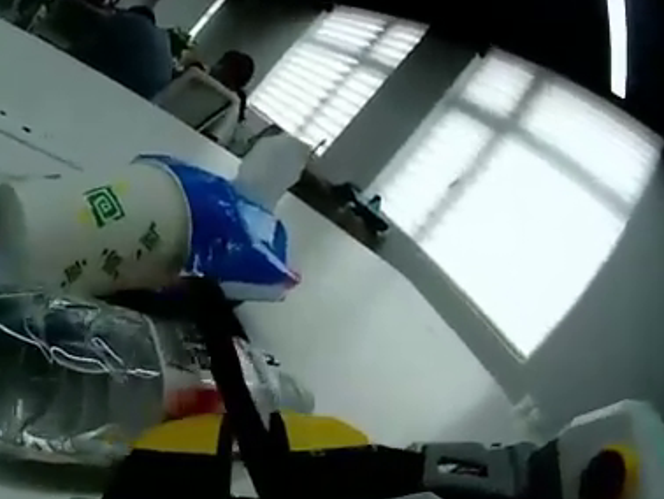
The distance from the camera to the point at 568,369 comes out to 1.74 meters.
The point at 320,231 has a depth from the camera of 1.05 meters.
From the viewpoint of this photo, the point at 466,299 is 2.24 meters away.
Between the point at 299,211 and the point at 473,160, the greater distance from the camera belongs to the point at 473,160.
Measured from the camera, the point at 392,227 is 2.70 meters away.
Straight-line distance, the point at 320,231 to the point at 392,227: 1.73 meters.
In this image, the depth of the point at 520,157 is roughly 2.33 meters.
